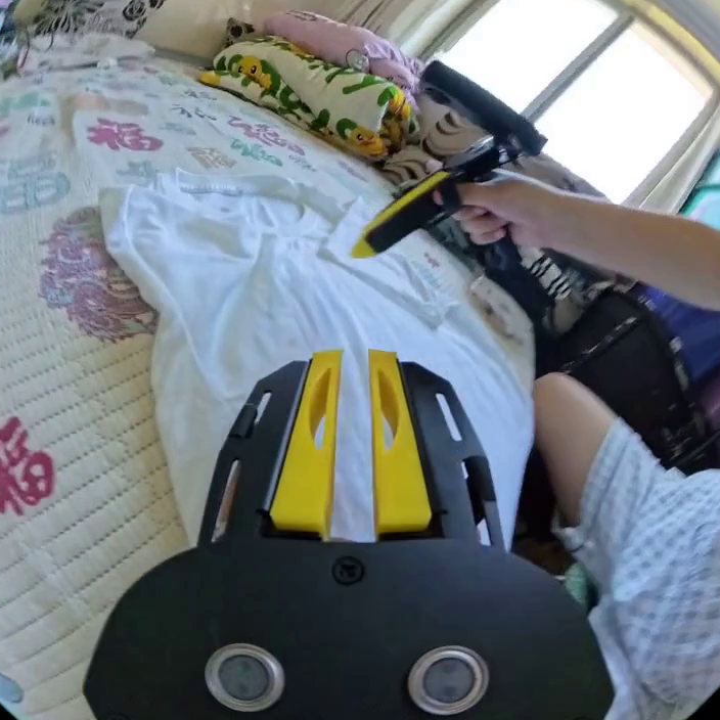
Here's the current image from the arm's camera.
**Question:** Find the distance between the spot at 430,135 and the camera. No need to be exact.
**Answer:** approximately 1.02 metres

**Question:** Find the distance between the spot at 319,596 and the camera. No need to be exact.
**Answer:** approximately 0.04 metres

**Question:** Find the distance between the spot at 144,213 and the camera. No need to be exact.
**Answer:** approximately 0.21 metres

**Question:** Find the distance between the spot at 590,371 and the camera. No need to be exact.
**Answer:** approximately 0.71 metres

